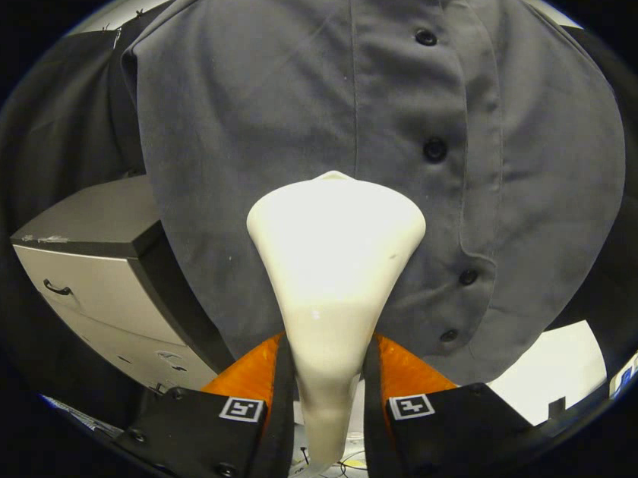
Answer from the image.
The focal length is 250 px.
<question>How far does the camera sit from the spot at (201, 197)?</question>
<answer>15.5 centimetres</answer>
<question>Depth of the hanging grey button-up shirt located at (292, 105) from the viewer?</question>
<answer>12.8 centimetres</answer>
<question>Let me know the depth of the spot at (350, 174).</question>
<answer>14.6 centimetres</answer>
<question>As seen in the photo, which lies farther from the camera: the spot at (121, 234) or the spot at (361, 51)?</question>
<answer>the spot at (121, 234)</answer>
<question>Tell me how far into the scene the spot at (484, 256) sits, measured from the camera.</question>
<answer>16.1 centimetres</answer>
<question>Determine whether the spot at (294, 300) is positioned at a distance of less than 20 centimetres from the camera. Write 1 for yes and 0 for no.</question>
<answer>1</answer>
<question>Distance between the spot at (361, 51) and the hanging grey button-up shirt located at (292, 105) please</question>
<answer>6.0 centimetres</answer>
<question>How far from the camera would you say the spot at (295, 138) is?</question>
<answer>13.8 centimetres</answer>
